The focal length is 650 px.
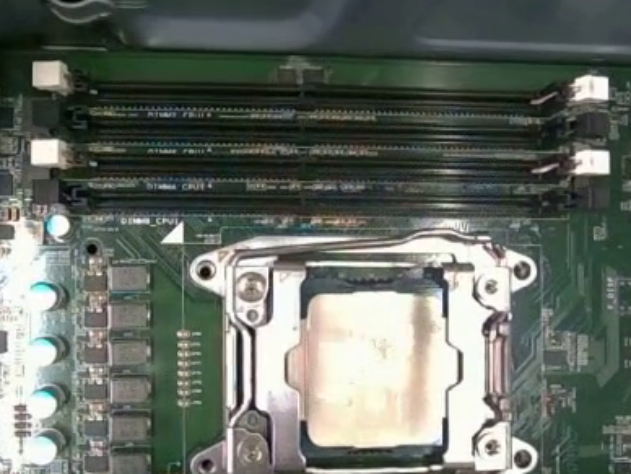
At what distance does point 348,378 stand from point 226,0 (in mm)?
107

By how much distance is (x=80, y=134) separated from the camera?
171 millimetres

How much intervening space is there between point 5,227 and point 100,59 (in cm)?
5.5

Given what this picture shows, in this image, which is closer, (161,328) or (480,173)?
(161,328)

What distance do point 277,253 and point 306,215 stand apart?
1.5cm

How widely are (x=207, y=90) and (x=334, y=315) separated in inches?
2.90

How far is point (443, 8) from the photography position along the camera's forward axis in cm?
17.6

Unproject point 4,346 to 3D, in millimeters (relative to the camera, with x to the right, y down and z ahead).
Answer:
(-87, 30, 170)

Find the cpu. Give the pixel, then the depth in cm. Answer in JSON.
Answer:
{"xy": [371, 368], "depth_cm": 18.3}

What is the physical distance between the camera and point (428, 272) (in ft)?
0.627

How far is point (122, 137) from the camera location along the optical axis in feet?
0.589

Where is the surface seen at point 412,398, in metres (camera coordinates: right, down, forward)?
(0.027, 0.046, 0.185)

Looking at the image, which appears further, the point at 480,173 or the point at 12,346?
the point at 480,173

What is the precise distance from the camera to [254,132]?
0.190m

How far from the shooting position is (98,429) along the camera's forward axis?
0.567 feet

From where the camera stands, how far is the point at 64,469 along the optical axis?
17.1 centimetres

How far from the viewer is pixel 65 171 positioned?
0.556 ft
